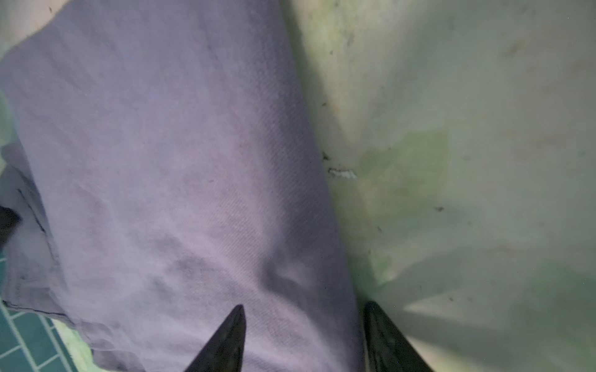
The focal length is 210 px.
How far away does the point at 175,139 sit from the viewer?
96mm

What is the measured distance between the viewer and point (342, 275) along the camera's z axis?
92 millimetres

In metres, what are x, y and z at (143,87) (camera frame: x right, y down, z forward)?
(-0.073, -0.045, 0.097)

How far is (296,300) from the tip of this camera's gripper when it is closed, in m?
0.009

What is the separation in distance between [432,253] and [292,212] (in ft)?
0.181

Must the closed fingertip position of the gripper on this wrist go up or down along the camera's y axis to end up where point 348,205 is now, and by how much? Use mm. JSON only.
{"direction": "up", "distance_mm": 45}

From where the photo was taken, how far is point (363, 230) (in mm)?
86

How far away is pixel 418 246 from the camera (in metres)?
0.078

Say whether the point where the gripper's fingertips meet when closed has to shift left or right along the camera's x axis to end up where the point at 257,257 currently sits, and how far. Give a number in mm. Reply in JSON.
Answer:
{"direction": "left", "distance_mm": 22}

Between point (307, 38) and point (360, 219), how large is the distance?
2.68 inches

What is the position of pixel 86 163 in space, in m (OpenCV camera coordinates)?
(-0.144, -0.017, 0.141)

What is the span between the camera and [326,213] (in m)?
0.090

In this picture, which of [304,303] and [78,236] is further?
[78,236]

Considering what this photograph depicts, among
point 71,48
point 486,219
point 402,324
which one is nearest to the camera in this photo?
point 486,219

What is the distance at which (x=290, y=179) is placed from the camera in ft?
0.292

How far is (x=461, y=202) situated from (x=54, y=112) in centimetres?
23.2

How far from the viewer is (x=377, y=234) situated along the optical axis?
8.4 cm

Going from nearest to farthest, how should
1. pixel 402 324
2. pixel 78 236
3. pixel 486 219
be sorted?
pixel 486 219, pixel 402 324, pixel 78 236

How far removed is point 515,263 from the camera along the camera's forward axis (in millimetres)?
66

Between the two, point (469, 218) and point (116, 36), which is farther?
point (116, 36)

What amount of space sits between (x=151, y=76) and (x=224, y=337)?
0.347 ft

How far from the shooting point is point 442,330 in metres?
0.081

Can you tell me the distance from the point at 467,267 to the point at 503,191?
2.6 centimetres

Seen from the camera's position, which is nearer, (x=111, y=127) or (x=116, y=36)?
(x=116, y=36)

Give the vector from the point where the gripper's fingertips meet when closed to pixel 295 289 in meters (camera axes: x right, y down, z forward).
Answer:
(-0.002, -0.005, 0.007)

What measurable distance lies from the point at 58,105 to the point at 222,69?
0.138m

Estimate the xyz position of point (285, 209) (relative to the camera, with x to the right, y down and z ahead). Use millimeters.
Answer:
(-6, 8, 93)
